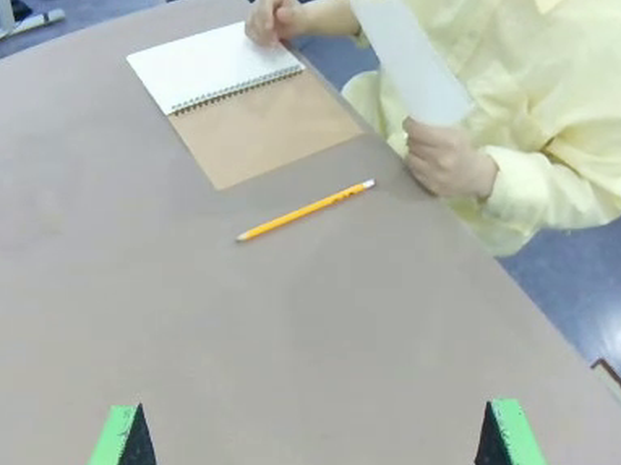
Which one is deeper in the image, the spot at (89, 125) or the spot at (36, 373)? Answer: spot at (89, 125)
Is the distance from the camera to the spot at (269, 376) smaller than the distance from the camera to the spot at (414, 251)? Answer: yes
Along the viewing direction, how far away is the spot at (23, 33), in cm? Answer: 214.9
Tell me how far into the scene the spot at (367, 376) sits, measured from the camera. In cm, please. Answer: 54.1
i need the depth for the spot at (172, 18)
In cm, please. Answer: 84.4
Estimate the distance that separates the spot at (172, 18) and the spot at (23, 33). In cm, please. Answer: 170.8
